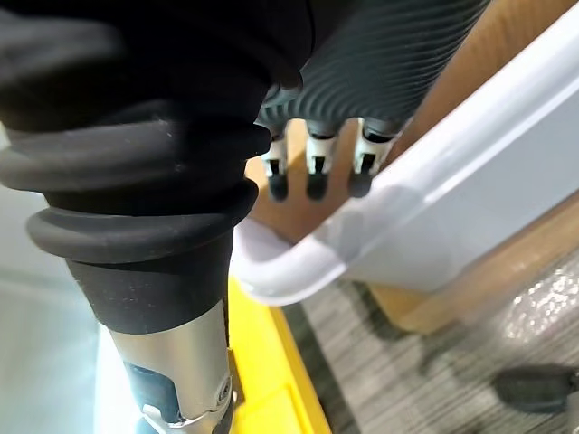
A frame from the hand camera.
Prompt: If you measured from the camera, would point (446, 152) or point (186, 292) be closer?
Response: Point (186, 292)

Prompt: How far away does point (505, 233) sit from the point where this was shot? A rough figure will do.
Response: 35 cm

Prompt: Guess how far point (199, 289) is from the lens. A rough figure will do.
Response: 8 cm

Prompt: Distance of point (204, 296) from the lens? A rough figure will do.
Response: 8 cm

